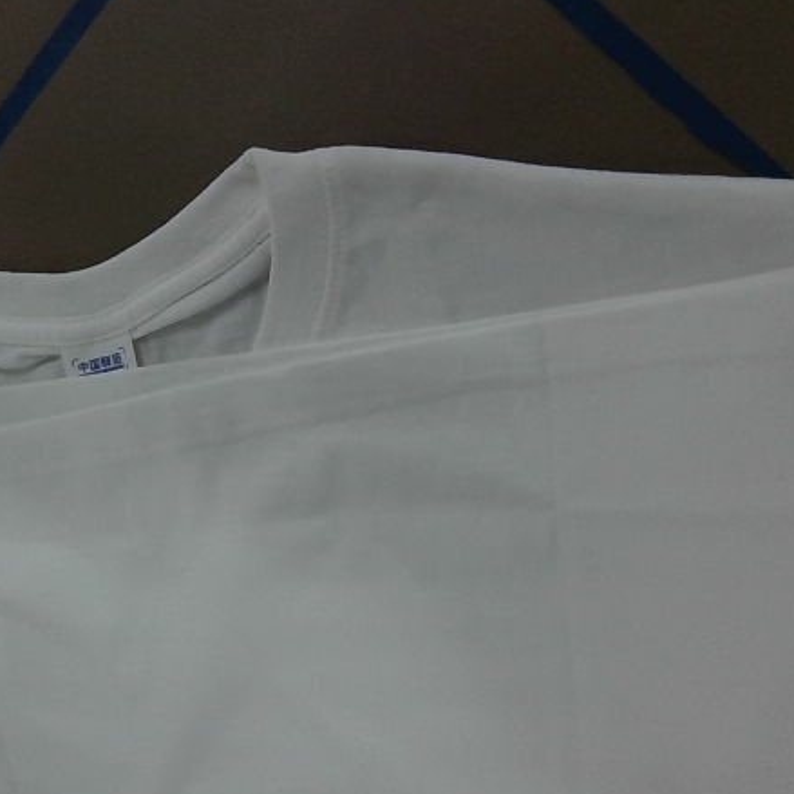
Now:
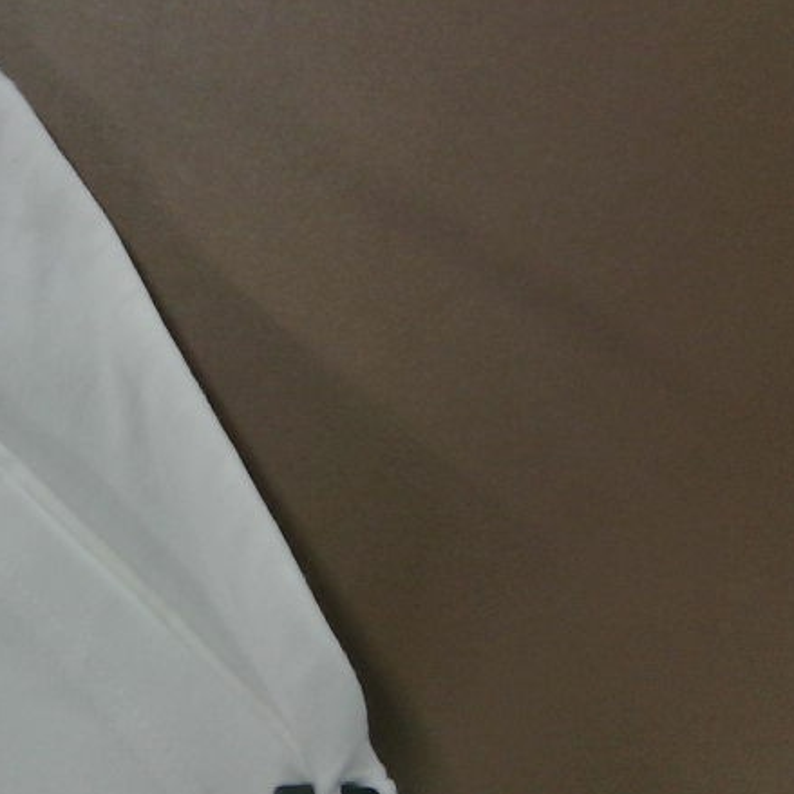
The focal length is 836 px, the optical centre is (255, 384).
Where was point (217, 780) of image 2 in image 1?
out of view
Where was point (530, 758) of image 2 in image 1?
out of view
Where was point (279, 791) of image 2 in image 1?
out of view
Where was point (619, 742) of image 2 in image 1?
out of view
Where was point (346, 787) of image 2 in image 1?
out of view
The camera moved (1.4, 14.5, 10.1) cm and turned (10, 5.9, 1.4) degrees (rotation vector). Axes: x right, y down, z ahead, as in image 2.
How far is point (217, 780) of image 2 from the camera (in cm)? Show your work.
Match in image 1: out of view, so can't triangulate
Depth ≈ 17.2 cm
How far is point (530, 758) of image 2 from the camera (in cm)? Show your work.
Match in image 1: out of view, so can't triangulate
Depth ≈ 16.9 cm
